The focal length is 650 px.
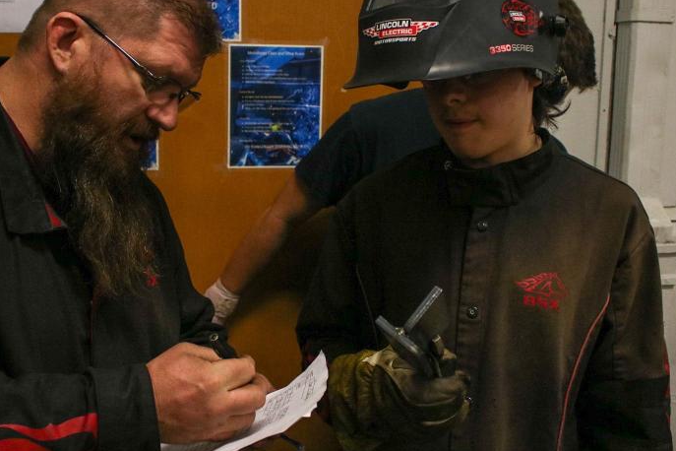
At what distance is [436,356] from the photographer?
103cm

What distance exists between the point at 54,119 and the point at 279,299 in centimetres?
112

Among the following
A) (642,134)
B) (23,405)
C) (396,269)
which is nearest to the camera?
(23,405)

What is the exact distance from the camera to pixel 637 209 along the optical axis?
1252mm

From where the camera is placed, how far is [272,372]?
2133 millimetres

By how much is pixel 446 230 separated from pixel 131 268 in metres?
0.60

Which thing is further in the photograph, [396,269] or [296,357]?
[296,357]

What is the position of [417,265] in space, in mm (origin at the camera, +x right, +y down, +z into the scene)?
(153, 77, 1263)

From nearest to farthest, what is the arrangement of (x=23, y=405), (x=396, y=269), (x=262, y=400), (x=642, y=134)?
1. (x=23, y=405)
2. (x=262, y=400)
3. (x=396, y=269)
4. (x=642, y=134)

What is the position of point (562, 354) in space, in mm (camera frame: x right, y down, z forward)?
(402, 231, 1197)

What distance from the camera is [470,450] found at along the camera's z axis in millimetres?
1204

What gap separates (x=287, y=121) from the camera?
203 cm

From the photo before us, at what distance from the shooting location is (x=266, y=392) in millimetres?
1185

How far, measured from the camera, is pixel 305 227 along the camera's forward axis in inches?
81.5

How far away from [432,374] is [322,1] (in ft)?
4.37

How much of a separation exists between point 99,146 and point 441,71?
617mm

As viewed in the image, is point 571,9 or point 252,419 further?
point 571,9

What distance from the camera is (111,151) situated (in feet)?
3.87

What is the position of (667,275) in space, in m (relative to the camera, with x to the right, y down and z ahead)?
(0.98, 0.15, 2.00)

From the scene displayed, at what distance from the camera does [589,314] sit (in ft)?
3.96

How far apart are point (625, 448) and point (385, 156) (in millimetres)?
875

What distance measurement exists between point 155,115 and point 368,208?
18.4 inches

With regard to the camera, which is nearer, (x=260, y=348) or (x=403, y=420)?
(x=403, y=420)
